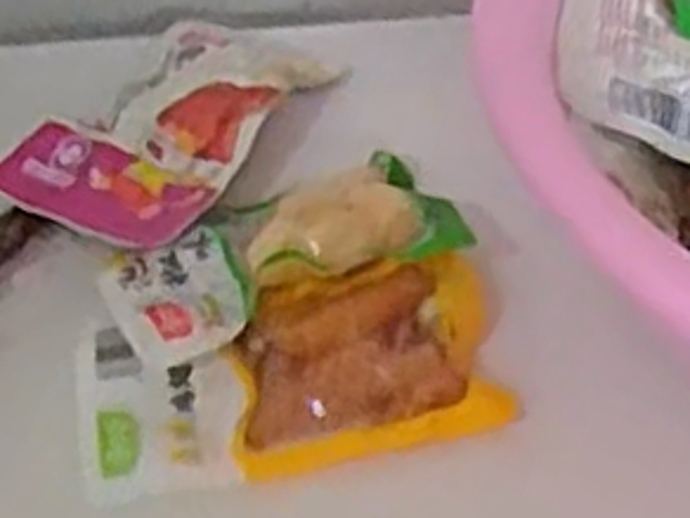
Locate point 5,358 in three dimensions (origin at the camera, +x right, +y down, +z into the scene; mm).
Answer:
(-114, 33, 504)

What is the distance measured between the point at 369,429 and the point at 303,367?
3.2 cm

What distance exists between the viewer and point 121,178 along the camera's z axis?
55.4cm

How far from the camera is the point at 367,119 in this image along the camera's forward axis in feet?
1.93

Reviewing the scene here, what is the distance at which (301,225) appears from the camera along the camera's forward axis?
518mm

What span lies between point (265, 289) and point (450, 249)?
0.215ft

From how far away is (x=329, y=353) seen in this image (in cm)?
49.8

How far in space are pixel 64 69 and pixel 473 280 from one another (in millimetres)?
192

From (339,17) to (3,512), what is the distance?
29.5 cm

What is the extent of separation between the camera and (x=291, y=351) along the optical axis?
49.9 centimetres

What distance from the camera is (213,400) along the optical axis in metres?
0.49

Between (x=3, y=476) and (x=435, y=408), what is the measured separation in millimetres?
138

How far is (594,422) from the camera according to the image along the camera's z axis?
47.1 cm

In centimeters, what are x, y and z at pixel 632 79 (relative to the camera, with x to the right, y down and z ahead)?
(9.6, -6.0, 49.7)

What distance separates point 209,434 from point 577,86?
0.16m

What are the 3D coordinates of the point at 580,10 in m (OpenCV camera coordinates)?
(0.081, -0.085, 0.509)

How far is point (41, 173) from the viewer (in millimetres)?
554

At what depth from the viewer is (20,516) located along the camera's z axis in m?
0.46
